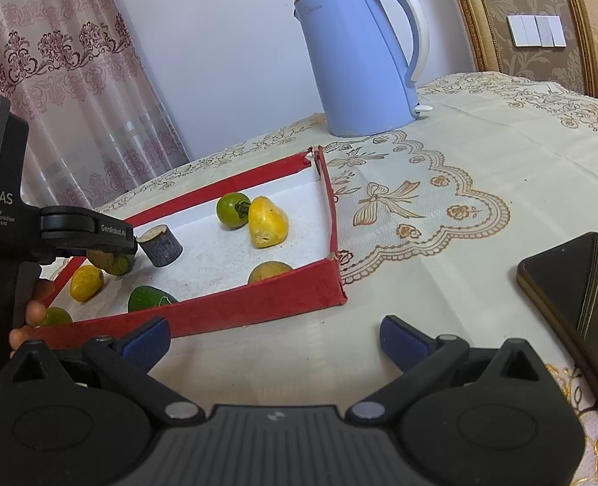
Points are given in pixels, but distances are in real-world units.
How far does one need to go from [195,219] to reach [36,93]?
0.990 m

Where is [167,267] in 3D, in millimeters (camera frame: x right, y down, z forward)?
(-126, 24, 287)

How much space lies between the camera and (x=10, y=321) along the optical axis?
14.2 cm

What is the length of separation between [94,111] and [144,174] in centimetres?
36.1

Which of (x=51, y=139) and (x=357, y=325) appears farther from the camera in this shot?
(x=51, y=139)

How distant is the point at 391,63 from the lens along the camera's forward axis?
0.377m

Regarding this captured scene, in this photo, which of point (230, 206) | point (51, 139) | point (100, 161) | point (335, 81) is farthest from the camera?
point (100, 161)

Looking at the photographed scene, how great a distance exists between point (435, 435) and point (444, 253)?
0.160 m

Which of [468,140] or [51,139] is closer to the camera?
[468,140]

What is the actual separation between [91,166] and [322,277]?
115.1cm

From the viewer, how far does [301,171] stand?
1.082 ft

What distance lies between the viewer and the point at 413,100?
408mm

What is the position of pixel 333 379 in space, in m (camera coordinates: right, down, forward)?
(0.017, 0.066, 0.144)

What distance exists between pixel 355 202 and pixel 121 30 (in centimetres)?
143.4

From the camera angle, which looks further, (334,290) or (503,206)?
(503,206)

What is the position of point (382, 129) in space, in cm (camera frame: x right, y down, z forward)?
(12.0, -15.9, 42.0)

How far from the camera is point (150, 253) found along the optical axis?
28.1cm

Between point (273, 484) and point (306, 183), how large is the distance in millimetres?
311

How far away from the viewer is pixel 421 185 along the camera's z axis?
0.871 feet

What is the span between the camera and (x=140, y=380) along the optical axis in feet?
0.209

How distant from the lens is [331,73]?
0.405 metres

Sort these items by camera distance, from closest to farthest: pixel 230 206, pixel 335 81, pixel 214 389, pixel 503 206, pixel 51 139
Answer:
1. pixel 214 389
2. pixel 503 206
3. pixel 230 206
4. pixel 335 81
5. pixel 51 139

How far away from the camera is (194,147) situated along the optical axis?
1.347 metres
